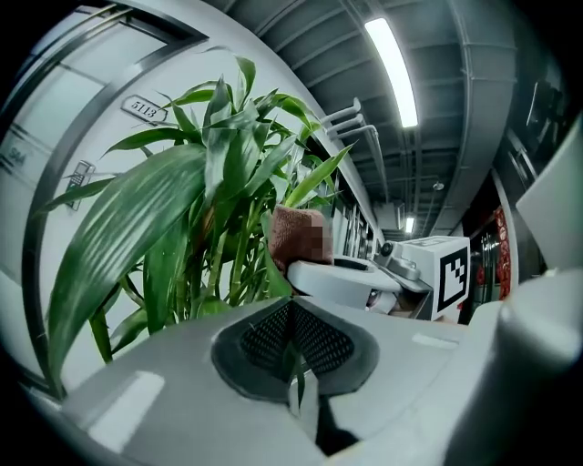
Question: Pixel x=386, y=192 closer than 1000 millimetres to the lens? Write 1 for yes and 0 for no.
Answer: 0

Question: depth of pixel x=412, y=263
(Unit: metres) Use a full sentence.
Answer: Along the camera's viewing axis, pixel x=412, y=263 is 0.112 metres out.

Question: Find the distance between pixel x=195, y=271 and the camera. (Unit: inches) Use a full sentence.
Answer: Pixel x=195, y=271 is at a depth of 6.8 inches.

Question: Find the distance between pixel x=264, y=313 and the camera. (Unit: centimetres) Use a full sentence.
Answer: From the lens, pixel x=264, y=313 is about 8.2 centimetres away.

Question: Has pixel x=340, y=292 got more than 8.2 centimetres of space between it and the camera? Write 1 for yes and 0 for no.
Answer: 1

